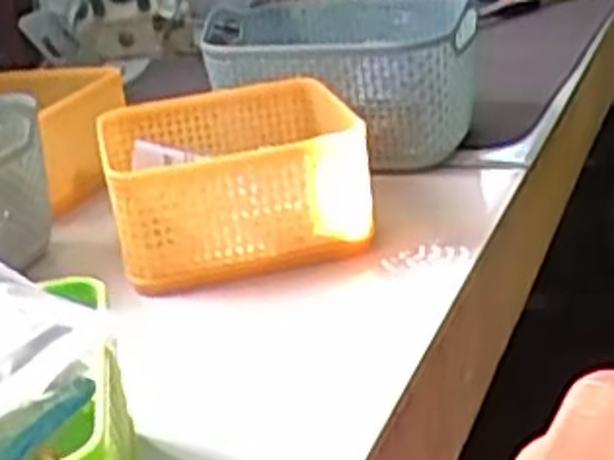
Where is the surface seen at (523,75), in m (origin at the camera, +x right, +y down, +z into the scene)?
(0.165, -0.118, 0.825)

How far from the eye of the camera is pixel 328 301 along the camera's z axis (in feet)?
1.776

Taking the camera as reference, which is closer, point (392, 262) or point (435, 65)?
point (392, 262)

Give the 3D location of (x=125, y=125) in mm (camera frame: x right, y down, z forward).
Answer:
(-105, -60, 630)

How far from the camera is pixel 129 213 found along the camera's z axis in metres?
0.517

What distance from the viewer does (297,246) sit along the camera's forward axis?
21.09 inches

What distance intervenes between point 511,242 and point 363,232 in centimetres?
11.1

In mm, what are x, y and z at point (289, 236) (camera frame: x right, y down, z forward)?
(-9, 3, 533)

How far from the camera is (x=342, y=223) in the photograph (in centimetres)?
55.0

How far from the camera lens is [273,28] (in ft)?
2.394

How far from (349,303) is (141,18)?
55.9 cm

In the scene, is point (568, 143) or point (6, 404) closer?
point (6, 404)

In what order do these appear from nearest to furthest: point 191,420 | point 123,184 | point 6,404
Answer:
point 6,404 → point 123,184 → point 191,420

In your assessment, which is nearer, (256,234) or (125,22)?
(256,234)

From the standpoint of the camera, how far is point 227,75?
0.680m

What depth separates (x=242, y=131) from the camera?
64.6 cm

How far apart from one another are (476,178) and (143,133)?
7.85 inches

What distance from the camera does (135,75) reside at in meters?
1.024

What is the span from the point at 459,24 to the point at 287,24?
0.125 metres

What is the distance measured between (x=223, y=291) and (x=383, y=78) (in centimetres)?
16.7

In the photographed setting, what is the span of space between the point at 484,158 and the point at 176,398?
0.250 m

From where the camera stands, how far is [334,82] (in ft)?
2.074

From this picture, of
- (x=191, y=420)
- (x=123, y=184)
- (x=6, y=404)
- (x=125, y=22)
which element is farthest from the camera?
(x=125, y=22)
